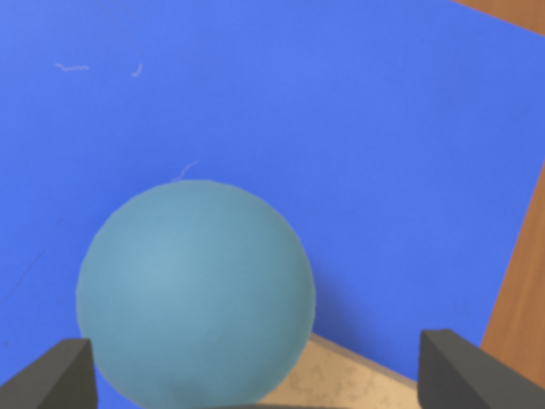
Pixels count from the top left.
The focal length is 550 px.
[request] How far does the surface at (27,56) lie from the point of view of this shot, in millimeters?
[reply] 180
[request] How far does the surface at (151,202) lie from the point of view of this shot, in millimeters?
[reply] 147
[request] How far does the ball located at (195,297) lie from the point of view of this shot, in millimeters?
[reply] 130
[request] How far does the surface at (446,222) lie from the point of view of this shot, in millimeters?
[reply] 223
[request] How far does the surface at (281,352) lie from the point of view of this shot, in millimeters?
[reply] 142
